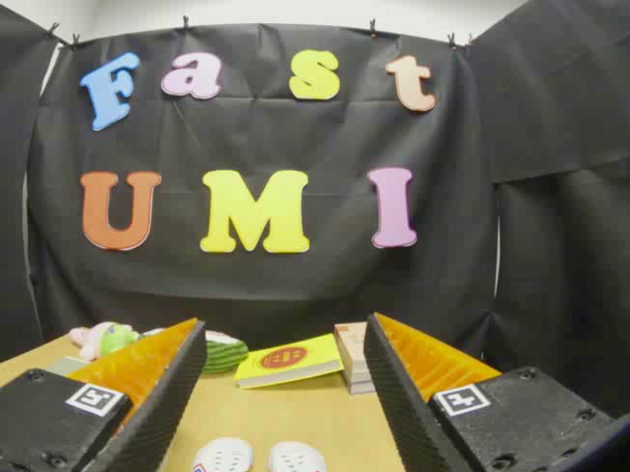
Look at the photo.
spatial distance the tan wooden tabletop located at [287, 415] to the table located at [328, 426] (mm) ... 96
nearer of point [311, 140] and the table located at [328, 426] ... table located at [328, 426]
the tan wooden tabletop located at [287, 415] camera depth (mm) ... 578
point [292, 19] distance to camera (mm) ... 987
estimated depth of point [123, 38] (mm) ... 827
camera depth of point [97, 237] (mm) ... 881
